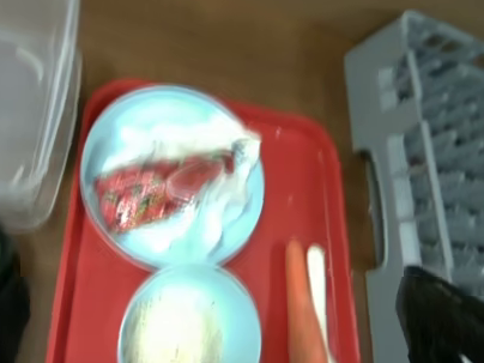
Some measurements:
Query: distance from fingertips to the light blue bowl seen at (205, 280), in centimetres?
Result: approx. 27.0 centimeters
